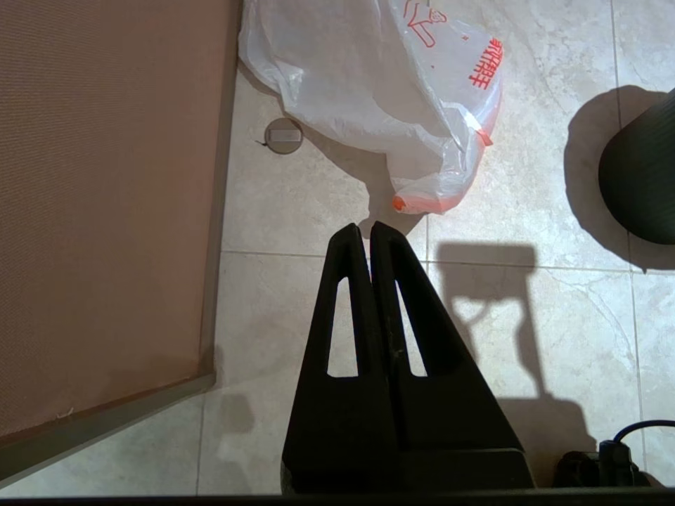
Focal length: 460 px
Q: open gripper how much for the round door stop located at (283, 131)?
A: 5.8 cm
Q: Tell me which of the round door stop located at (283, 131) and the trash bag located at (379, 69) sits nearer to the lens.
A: the trash bag
